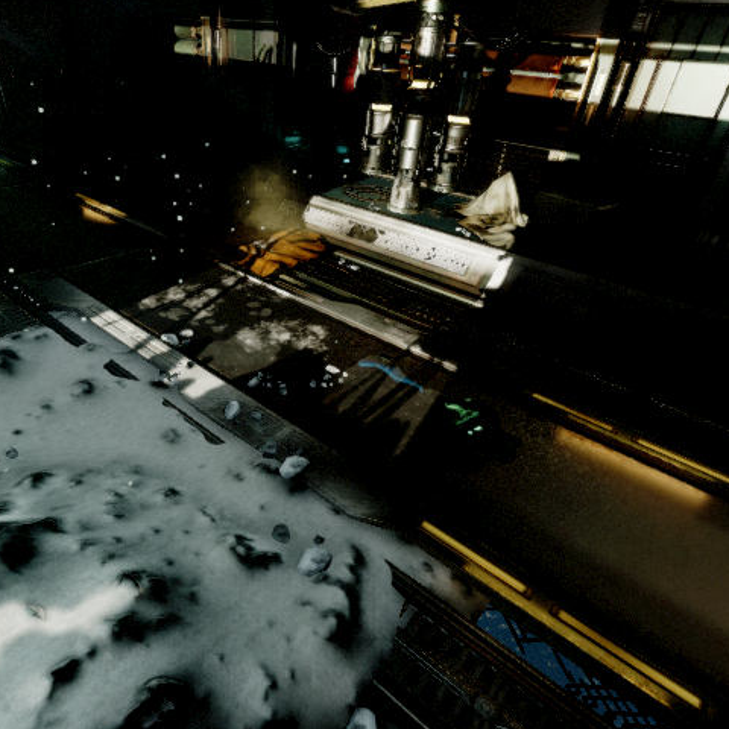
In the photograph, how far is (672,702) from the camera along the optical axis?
2172 mm

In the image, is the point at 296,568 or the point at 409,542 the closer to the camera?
the point at 296,568

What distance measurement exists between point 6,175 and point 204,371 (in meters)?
7.13

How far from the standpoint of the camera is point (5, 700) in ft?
4.46

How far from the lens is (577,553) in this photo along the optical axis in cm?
281

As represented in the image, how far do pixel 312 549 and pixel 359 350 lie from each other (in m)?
2.21

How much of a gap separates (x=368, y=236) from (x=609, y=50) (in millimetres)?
4361

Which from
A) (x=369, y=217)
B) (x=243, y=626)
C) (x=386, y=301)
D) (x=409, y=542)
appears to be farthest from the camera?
(x=369, y=217)

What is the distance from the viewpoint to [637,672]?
226cm

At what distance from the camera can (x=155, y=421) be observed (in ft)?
10.5

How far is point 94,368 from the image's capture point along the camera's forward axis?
3.60 meters

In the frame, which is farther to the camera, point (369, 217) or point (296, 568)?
point (369, 217)

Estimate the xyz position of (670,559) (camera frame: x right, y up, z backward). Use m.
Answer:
(1.69, -1.09, -2.87)

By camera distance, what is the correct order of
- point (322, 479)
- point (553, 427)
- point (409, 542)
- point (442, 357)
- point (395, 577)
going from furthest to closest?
point (442, 357) > point (553, 427) > point (322, 479) > point (409, 542) > point (395, 577)

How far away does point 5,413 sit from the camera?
2.99m

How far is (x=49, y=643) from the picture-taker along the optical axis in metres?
1.55

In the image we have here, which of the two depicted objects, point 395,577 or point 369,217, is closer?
point 395,577

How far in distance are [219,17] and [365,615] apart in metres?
10.4

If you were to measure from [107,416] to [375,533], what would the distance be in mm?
1955

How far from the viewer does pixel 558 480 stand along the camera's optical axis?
3.28 meters

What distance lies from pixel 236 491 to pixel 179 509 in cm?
35

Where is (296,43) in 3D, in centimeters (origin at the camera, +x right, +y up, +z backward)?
(-124, 574, -867)

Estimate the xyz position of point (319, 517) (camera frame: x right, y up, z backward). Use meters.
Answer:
(-0.26, -0.86, -2.72)
